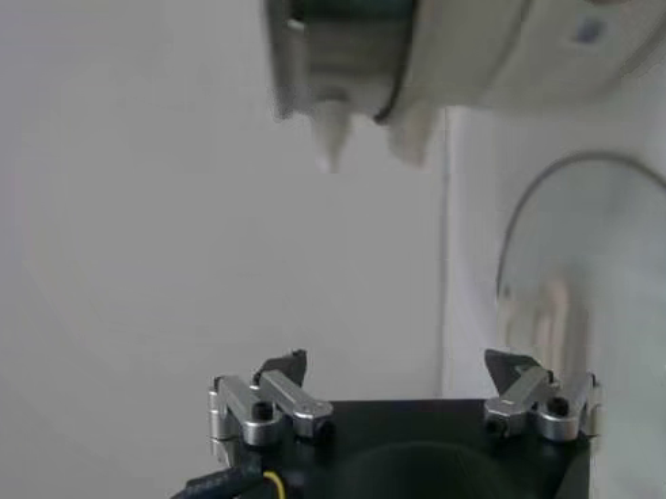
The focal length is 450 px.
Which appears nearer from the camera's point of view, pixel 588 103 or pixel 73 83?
pixel 588 103

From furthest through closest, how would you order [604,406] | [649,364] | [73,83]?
[73,83] > [604,406] > [649,364]

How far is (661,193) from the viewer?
0.790 feet

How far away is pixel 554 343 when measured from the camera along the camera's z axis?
308 mm

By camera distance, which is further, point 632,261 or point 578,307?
point 578,307

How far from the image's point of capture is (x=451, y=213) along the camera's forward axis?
0.617 metres

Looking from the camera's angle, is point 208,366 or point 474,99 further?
point 208,366

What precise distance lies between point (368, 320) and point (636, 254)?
44.9 cm

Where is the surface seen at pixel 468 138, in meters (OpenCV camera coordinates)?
(0.169, -0.137, 0.542)

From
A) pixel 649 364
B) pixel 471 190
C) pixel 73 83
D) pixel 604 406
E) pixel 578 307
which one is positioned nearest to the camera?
pixel 649 364

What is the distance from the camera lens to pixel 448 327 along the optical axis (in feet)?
2.127

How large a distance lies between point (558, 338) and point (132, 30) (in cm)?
59.1

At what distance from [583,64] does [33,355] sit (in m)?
0.745

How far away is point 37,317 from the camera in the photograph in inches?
25.44

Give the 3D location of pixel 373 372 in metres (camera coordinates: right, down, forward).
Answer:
(0.065, 0.192, 0.694)

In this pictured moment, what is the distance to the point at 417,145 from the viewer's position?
307mm

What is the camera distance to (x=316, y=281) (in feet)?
2.164

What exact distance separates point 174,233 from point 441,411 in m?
0.539

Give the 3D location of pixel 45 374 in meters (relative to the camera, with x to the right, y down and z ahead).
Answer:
(-0.407, 0.178, 0.666)

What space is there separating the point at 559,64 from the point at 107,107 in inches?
21.37

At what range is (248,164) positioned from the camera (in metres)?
0.619

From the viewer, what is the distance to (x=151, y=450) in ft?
2.310

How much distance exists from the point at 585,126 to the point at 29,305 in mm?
703
